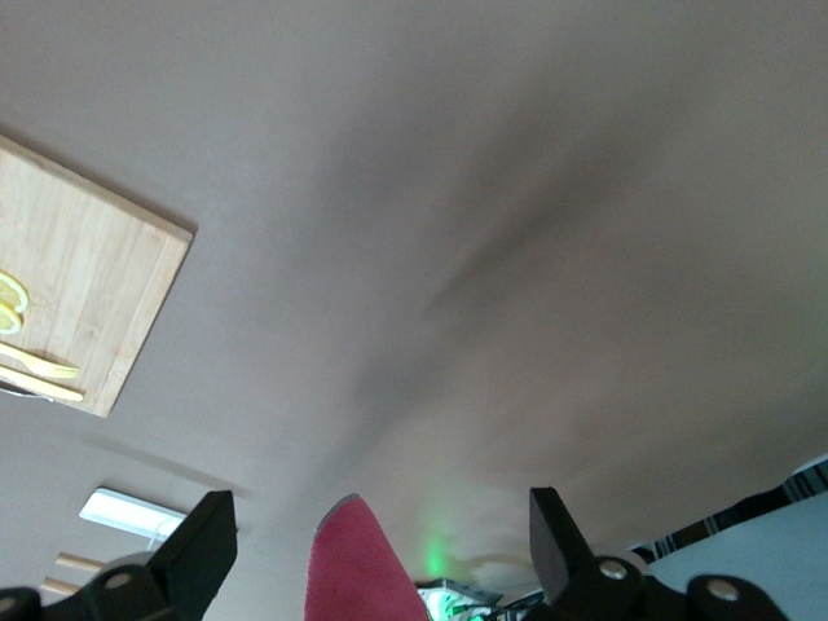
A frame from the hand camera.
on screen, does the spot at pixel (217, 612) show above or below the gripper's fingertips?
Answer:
below
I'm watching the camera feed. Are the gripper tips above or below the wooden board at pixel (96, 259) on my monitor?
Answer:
below
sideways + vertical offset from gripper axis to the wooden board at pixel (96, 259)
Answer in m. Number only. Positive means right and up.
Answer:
-0.288, 0.074
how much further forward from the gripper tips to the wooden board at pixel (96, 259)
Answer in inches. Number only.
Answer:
12.4
